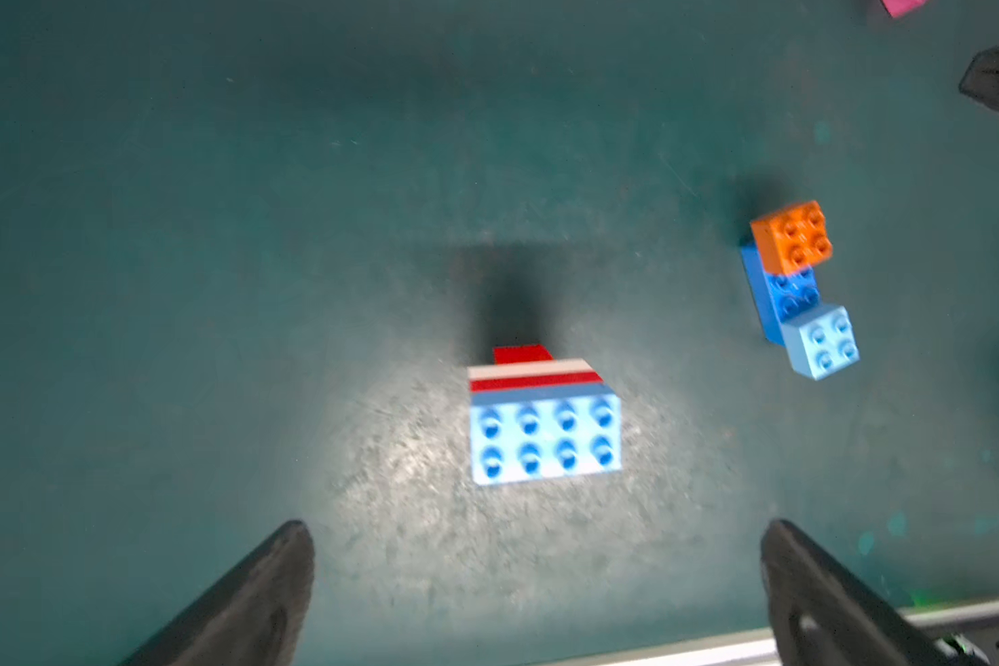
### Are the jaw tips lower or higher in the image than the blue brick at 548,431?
lower

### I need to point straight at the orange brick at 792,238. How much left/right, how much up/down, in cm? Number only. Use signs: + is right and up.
(+14, +0)

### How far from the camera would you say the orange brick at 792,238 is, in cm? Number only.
26

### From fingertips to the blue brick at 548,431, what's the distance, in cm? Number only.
10

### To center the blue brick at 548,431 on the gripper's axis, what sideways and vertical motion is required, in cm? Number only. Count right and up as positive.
(+1, -4)

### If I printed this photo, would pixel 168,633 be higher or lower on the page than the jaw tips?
lower

